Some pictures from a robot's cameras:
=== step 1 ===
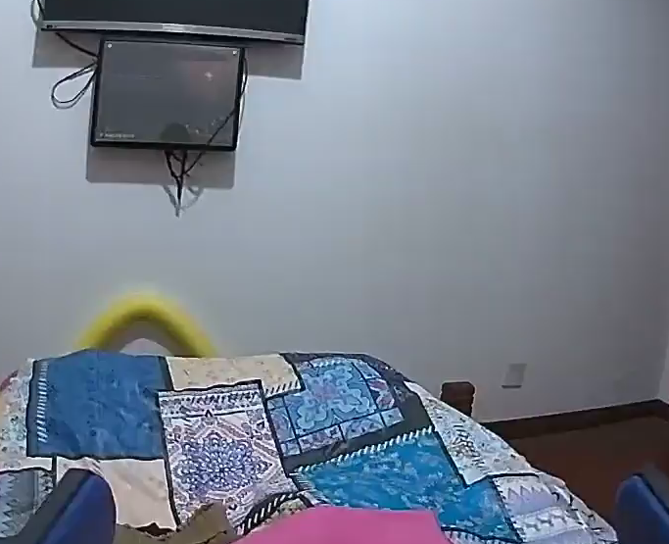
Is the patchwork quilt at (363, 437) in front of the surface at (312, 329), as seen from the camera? Yes
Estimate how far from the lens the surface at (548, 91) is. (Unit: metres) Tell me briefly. Maybe 1.96m.
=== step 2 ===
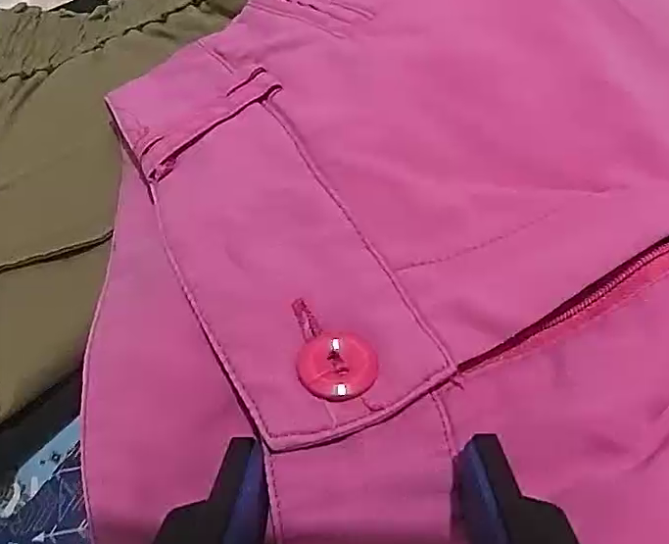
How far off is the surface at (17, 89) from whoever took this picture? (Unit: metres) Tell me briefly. The surface at (17, 89) sits about 0.25m away.
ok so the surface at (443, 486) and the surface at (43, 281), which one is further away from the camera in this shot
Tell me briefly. The surface at (43, 281) is further away.
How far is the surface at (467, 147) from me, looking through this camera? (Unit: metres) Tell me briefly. The depth is 0.16m.
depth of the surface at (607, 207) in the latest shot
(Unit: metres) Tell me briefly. It's about 0.14m away.
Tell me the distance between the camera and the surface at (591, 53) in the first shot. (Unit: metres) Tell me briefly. 1.99m, roughly.
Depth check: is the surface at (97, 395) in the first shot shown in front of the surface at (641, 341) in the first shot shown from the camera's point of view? Yes
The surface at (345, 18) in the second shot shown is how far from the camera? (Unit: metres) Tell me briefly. Around 0.19m.
